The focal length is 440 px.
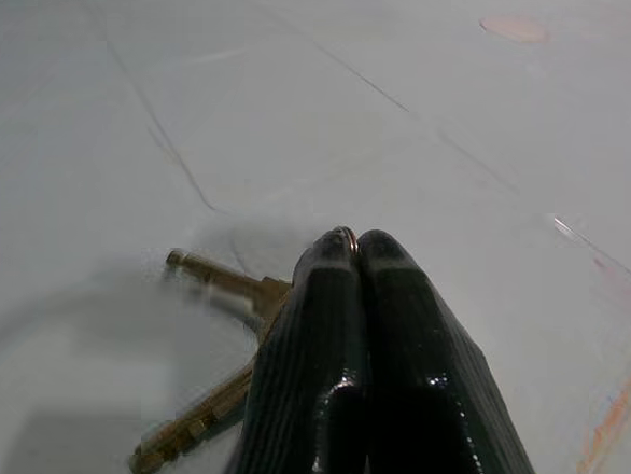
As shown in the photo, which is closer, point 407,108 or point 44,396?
point 44,396

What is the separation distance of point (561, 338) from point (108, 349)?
0.410 feet

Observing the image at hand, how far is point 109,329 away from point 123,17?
27.1cm

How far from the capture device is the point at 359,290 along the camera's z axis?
75 mm

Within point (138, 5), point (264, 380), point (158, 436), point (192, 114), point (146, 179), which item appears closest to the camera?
point (264, 380)

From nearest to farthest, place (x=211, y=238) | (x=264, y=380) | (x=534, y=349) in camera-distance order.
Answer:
(x=264, y=380) < (x=534, y=349) < (x=211, y=238)

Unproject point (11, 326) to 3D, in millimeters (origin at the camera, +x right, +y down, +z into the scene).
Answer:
(-82, 24, 117)

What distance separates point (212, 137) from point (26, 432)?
0.427 ft

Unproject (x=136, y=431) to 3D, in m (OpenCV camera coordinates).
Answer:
(-0.041, 0.044, 0.099)

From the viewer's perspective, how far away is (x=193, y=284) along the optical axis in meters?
0.130

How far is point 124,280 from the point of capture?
0.427 ft

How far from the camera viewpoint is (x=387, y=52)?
281 mm

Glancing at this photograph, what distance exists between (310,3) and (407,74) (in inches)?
5.87

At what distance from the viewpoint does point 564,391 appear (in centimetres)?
11.2

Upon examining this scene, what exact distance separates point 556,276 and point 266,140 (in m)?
0.126

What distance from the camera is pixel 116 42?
268 mm

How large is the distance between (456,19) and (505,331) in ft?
1.002

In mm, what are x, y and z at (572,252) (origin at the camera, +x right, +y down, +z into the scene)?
(90, 5, 152)

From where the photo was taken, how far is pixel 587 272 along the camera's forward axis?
0.145 metres

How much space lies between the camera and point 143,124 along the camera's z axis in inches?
7.73

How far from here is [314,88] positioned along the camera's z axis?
9.21 inches

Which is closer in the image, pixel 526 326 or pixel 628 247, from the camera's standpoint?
pixel 526 326

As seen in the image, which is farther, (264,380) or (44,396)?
(44,396)
